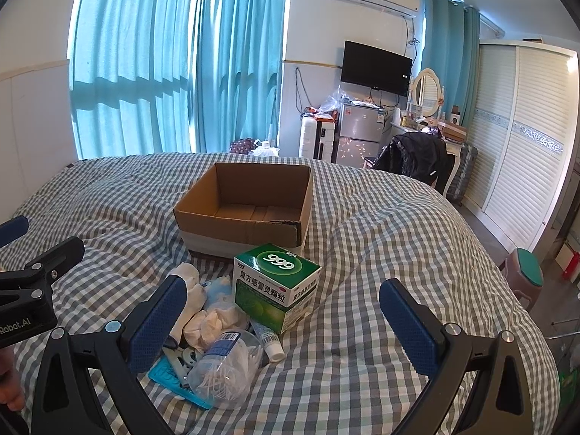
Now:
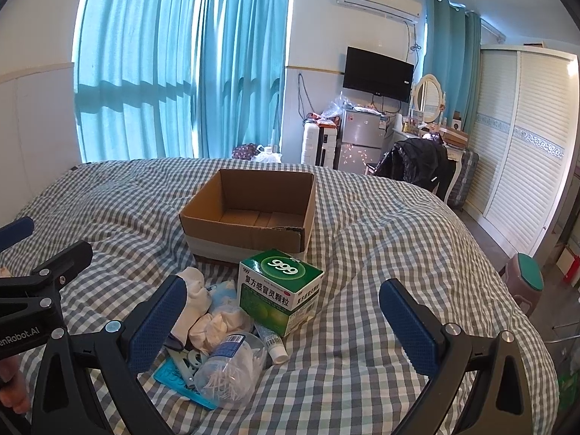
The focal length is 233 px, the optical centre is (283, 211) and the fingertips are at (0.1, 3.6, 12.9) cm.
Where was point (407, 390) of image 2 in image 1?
[408, 390]
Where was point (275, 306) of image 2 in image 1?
[271, 302]
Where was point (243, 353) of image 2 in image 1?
[238, 351]
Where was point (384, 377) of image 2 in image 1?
[384, 376]
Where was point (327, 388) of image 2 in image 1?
[325, 387]
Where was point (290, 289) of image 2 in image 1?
[286, 285]
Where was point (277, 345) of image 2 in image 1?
[273, 343]
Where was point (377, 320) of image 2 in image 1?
[376, 317]
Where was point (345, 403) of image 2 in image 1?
[344, 404]
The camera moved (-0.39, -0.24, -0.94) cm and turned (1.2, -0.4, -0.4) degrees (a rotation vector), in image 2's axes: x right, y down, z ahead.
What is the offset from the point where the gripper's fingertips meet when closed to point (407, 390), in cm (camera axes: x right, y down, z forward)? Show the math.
Same point in image 1: (408, 390)
Lens distortion: too large to triangulate
Depth by eye ≈ 15.5 cm
Right of the camera ≈ 12.5 cm
Down from the camera ≈ 18.0 cm
Offset = (right, down, depth) - fingertips = (12.5, 18.0, 15.5) - (0.1, 3.6, 12.9) = (12.4, 14.4, 2.6) cm
If I closed now, would that point be between the fingertips? no
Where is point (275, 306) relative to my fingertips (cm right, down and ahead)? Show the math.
Same point in image 1: (271, 302)
Lens distortion: small
Without the rotation = (271, 302) rotated by (-1.2, 0.4, 0.4) degrees = (272, 308)
Disparity in x = 272 - 275 = -3 px, too small to triangulate
Depth by eye ≈ 27.0 cm
Right of the camera ≈ -1.0 cm
Down from the camera ≈ 11.8 cm
Offset = (right, down, depth) - fingertips = (-1.0, 11.8, 27.0) - (0.1, 3.6, 12.9) = (-1.1, 8.2, 14.1) cm
If I closed now, would that point be between the fingertips? no
